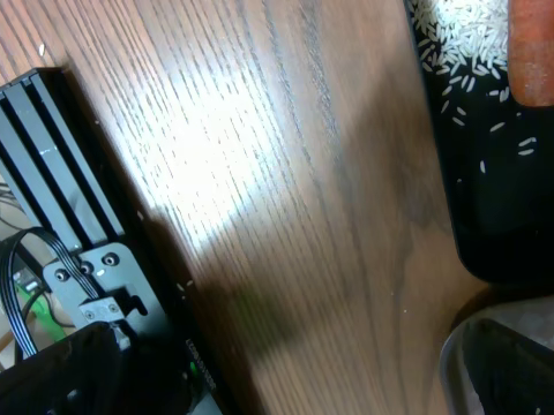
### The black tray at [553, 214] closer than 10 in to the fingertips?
Yes

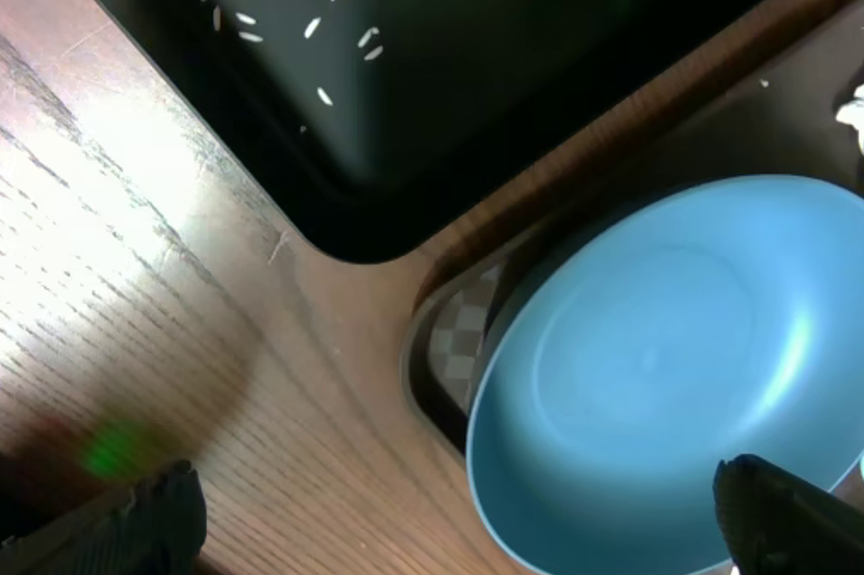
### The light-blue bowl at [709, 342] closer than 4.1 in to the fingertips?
No

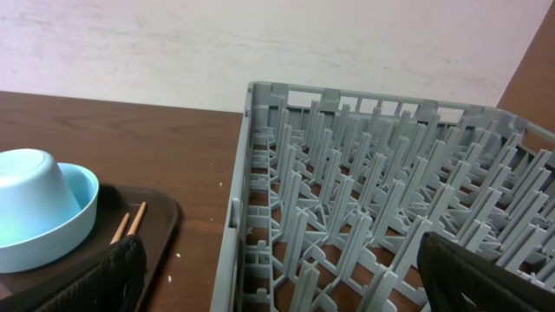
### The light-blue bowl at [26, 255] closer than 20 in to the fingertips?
Yes

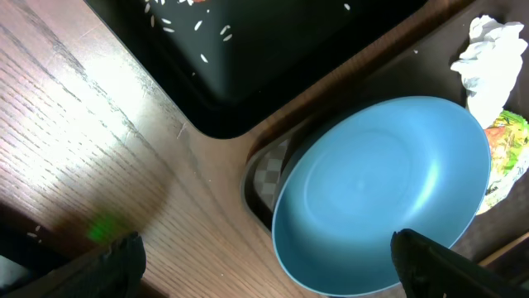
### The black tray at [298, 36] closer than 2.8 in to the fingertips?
No

